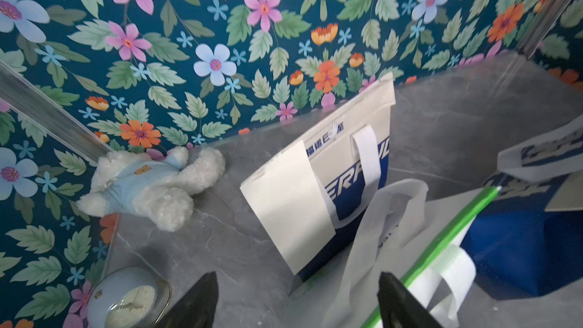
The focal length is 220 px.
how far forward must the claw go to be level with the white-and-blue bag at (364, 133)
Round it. Roughly 17cm.
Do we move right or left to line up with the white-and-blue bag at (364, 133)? Right.
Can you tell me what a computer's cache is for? A cache keeps frequently used data close at hand so that it can be fetched more quickly.
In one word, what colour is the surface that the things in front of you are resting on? Grey
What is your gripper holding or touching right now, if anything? The gripper doesn't clearly hold anything, though a white bag with a bright green edge is between its fingers.
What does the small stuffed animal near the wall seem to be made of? Fluffy plush fabric
